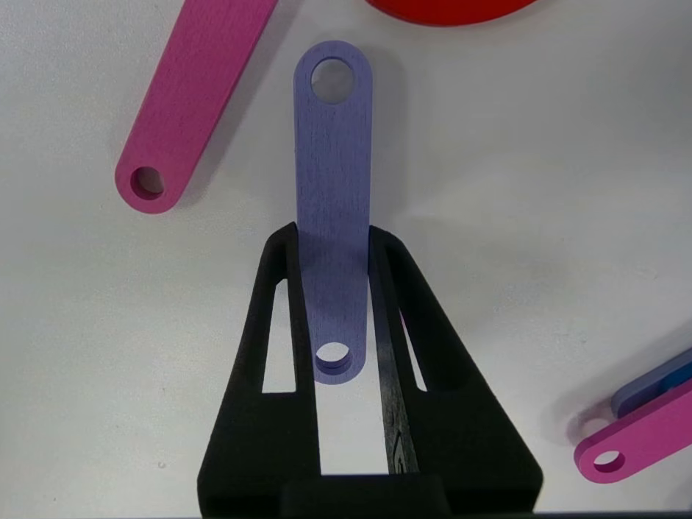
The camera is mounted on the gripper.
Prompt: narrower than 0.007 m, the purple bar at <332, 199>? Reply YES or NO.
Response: NO

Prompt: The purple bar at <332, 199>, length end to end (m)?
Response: 0.087

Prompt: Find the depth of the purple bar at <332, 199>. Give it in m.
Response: 0.113

